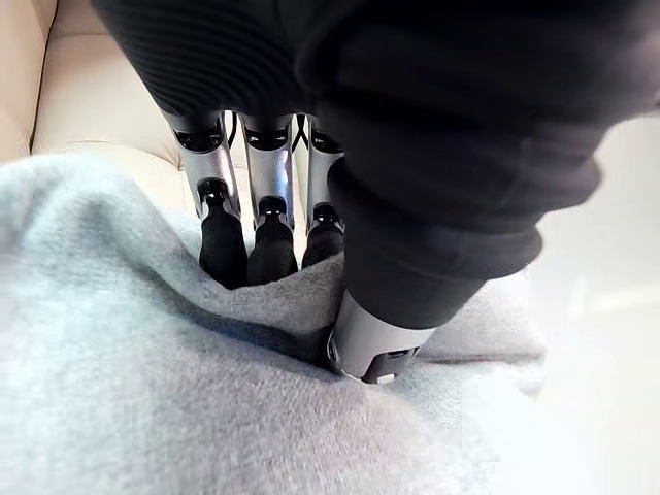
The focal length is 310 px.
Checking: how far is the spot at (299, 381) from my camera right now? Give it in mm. 86 millimetres.
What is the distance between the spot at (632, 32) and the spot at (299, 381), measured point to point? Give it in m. 0.093 metres.
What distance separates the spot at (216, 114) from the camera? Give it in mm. 101 millimetres.
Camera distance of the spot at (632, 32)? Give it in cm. 4.0 centimetres.
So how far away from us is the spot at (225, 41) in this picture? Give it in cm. 6.4 centimetres.
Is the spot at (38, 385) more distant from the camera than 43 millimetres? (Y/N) Y.
